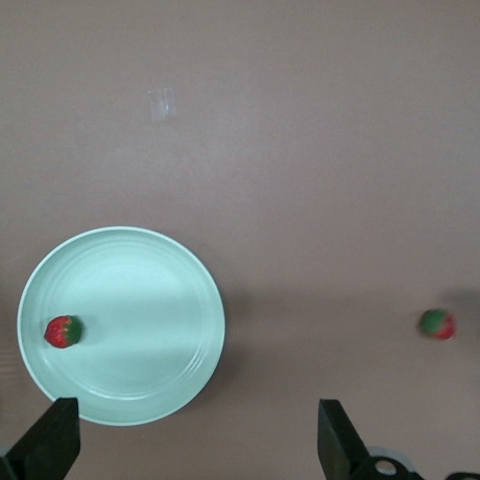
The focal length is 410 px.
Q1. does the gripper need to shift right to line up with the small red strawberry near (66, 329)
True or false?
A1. false

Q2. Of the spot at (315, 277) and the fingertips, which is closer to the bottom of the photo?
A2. the fingertips

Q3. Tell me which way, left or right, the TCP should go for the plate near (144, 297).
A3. left

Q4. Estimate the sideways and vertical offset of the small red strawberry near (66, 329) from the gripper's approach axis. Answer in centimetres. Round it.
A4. 14 to the left; 3 down

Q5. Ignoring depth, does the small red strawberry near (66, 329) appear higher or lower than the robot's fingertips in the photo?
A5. higher

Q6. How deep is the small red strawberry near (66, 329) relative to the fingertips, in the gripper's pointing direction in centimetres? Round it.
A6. 22

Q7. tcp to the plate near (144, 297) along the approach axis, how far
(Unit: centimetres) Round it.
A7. 25

